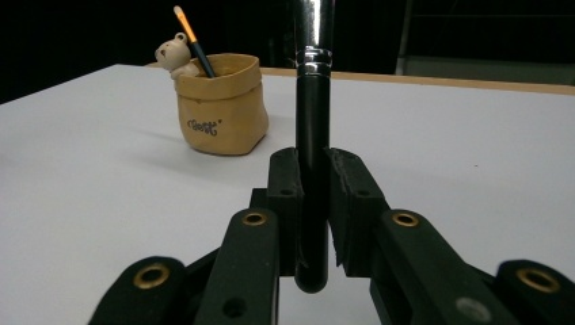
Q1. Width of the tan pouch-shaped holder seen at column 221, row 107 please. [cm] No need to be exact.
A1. 8 cm.

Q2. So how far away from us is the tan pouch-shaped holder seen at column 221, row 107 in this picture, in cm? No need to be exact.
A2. 25 cm.

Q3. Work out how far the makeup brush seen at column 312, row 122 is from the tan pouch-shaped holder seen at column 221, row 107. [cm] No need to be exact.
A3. 17 cm.

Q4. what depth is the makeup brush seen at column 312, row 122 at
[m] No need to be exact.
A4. 0.09 m.

